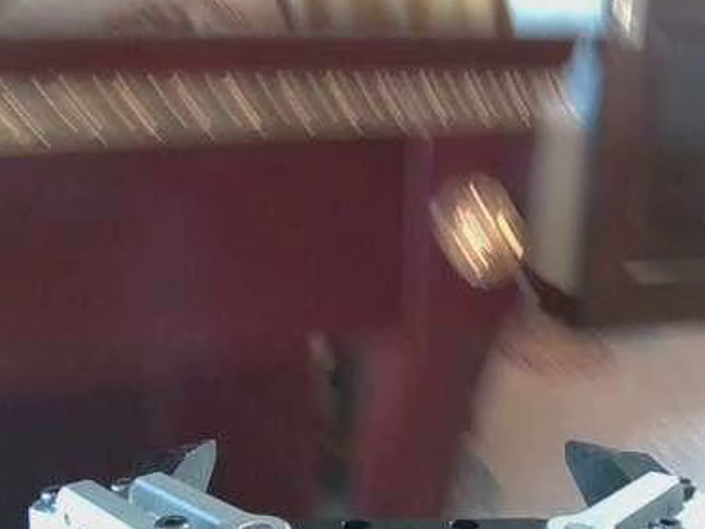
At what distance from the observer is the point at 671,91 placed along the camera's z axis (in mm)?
1855

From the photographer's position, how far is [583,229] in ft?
6.442

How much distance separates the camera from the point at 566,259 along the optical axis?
6.801 ft

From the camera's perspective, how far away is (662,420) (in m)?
1.590

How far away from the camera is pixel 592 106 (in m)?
1.842

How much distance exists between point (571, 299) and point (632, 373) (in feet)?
0.983

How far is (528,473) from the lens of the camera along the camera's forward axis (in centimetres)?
140.4

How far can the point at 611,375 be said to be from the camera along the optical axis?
180.1 centimetres

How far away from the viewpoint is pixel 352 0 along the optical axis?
2514 millimetres

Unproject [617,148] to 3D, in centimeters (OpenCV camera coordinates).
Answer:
(67.2, -29.5, 187.9)

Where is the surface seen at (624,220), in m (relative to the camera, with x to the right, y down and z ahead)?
(0.716, -0.116, 1.943)

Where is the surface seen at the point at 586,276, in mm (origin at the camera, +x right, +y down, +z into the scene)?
(629, 34, 1981)

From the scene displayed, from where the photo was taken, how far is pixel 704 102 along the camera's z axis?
1.876 meters

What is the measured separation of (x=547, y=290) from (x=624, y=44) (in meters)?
0.708
